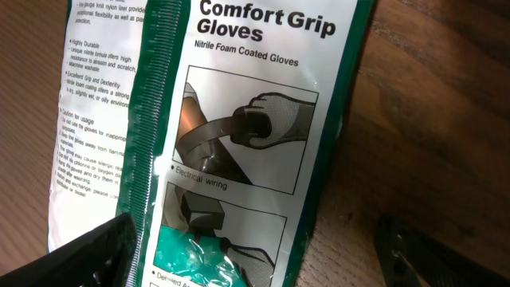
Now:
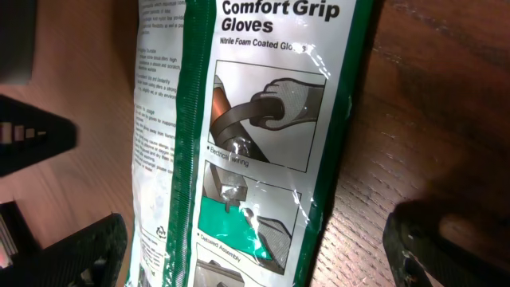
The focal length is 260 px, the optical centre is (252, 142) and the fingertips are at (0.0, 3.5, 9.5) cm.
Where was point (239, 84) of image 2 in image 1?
[218, 96]
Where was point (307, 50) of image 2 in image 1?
[299, 65]
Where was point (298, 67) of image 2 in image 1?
[289, 82]
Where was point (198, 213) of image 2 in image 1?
[154, 246]
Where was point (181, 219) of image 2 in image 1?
[129, 255]
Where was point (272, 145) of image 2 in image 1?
[256, 165]
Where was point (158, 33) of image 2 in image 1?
[105, 24]
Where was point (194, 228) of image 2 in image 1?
[147, 265]
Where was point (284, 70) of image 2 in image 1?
[273, 84]
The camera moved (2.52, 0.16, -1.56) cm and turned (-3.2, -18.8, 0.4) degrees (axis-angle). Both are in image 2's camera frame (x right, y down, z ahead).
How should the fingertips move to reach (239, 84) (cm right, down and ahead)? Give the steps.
In image 1: (218, 96)
Lens distortion: small
Without the rotation = (218, 96) rotated by (3.2, 18.8, -0.4) degrees = (304, 80)
Disparity in x = 304 - 239 = 65 px
Pixels from centre = 304 - 252 = 52 px
Depth = (focal length * move right - pixels from centre * move ahead) / disparity = (260 * 2.52 - 52 * (-1.56)) / 65 = (655.2 - (-81.12)) / 65 = 736.32 / 65 = 11.3 cm
Right of the camera = (x - centre x) * depth / focal length = (239 - 252) * 11.3 / 260 = -0.6 cm
Down from the camera = (y - centre y) * depth / focal length = (84 - 142) * 11.3 / 260 = -2.5 cm
Offset = (right, down, depth) - fingertips = (-0.6, -2.5, 11.3) - (0.0, 3.5, 9.5) = (-0.6, -6.0, 1.8) cm
Between the fingers? no
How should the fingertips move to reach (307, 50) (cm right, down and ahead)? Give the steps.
In image 1: (299, 65)
Lens distortion: small
Without the rotation = (299, 65) rotated by (3.2, 18.8, -0.4) degrees = (398, 37)
Disparity in x = 398 - 307 = 91 px
Pixels from centre = 398 - 252 = 146 px
Depth = (focal length * move right - pixels from centre * move ahead) / disparity = (260 * 2.52 - 146 * (-1.56)) / 91 = (655.2 - (-227.76)) / 91 = 882.96 / 91 = 9.7 cm
Right of the camera = (x - centre x) * depth / focal length = (307 - 252) * 9.7 / 260 = 2.1 cm
Down from the camera = (y - centre y) * depth / focal length = (50 - 142) * 9.7 / 260 = -3.4 cm
Offset = (right, down, depth) - fingertips = (2.1, -3.4, 9.7) - (0.0, 3.5, 9.5) = (2.1, -6.9, 0.2) cm
Between the fingers? no
